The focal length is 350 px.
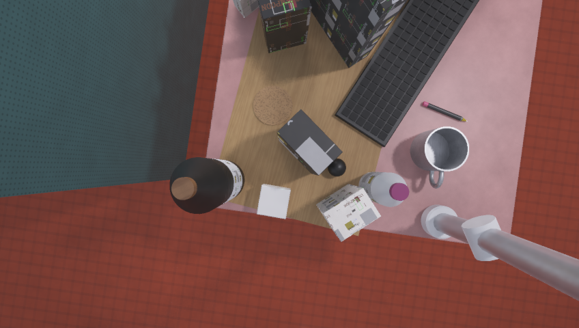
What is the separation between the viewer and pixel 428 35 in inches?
30.06

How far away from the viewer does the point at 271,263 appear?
1650mm

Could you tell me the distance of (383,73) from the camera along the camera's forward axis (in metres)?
0.761

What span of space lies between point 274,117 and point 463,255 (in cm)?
134.2

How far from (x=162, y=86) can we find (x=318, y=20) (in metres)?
0.704

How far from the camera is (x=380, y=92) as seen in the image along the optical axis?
76.0cm

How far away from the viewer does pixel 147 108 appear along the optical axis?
1.147 metres

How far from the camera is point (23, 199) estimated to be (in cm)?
164.6

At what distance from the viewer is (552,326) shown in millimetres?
1655

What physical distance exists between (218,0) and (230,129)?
45.25 inches

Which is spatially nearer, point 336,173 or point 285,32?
point 285,32

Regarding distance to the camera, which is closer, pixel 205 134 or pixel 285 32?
pixel 285 32

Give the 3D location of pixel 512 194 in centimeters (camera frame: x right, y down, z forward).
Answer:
(49.6, 6.8, 77.8)

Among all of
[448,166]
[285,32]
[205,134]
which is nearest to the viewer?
[285,32]

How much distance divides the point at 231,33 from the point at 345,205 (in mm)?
458

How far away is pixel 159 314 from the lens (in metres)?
1.644

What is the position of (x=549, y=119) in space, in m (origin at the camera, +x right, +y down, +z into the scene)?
(1.238, -0.213, 1.665)
